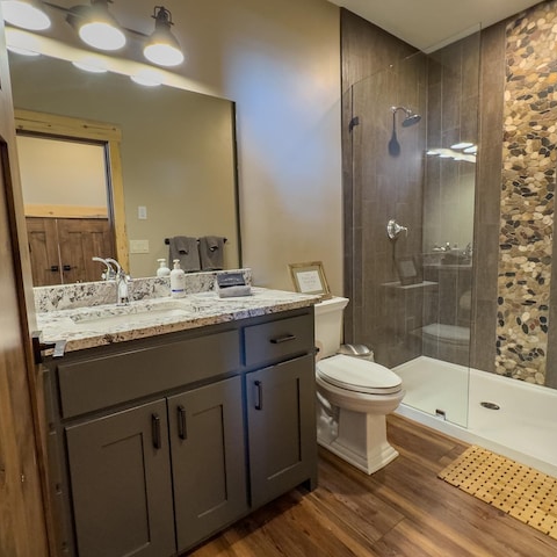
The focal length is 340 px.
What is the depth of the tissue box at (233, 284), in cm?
185.5
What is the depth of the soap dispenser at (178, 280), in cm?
170.0
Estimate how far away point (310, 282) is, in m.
2.258
